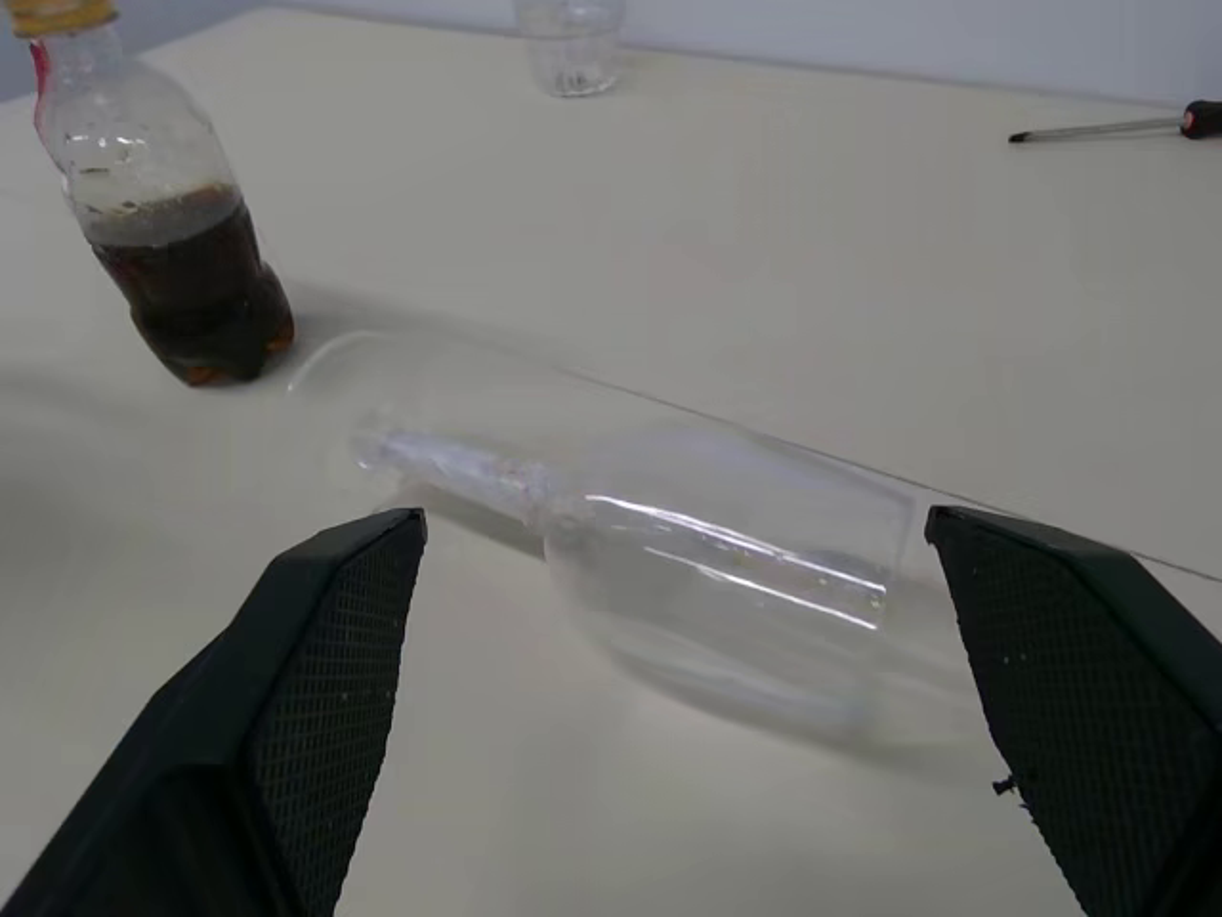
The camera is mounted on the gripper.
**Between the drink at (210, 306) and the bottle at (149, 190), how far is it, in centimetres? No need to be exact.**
Estimated: 5 cm.

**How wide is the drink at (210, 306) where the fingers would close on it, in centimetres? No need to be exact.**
Approximately 6 cm.

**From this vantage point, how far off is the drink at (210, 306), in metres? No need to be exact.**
Somewhere near 0.31 m.

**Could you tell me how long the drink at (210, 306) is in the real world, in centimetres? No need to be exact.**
About 8 cm.

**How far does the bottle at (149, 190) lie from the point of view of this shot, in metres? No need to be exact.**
About 0.28 m.

